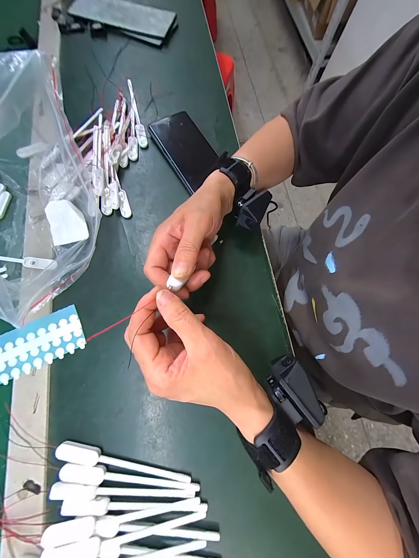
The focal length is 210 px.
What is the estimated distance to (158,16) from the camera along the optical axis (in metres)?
0.428

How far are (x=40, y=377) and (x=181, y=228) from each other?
0.245 metres

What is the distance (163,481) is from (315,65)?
198.5cm

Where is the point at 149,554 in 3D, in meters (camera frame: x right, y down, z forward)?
(-0.059, 0.271, 0.207)

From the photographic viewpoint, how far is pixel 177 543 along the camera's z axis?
211 mm

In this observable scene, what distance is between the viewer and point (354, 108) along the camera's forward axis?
0.782 feet

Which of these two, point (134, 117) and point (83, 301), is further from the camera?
point (134, 117)

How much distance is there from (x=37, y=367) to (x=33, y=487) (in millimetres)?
119

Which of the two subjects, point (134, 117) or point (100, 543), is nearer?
point (100, 543)

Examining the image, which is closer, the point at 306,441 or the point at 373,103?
the point at 306,441

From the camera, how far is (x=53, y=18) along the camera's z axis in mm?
418

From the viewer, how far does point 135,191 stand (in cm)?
32.9

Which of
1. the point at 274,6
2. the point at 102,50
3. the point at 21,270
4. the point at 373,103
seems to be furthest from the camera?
the point at 274,6

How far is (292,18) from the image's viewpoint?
1470 mm

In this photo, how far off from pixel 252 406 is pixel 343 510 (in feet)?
0.374

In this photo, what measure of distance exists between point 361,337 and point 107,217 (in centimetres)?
36.2

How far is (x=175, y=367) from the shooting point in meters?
0.166

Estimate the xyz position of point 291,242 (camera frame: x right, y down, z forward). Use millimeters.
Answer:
(179, -81, 461)

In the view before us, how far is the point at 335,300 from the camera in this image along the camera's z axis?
0.252 meters

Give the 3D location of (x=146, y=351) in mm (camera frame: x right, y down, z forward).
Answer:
(-49, 57, 165)

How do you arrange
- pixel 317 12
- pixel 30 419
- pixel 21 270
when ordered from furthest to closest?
1. pixel 317 12
2. pixel 21 270
3. pixel 30 419

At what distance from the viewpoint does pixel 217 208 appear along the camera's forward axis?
0.220 meters

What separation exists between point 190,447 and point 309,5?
2.408 m
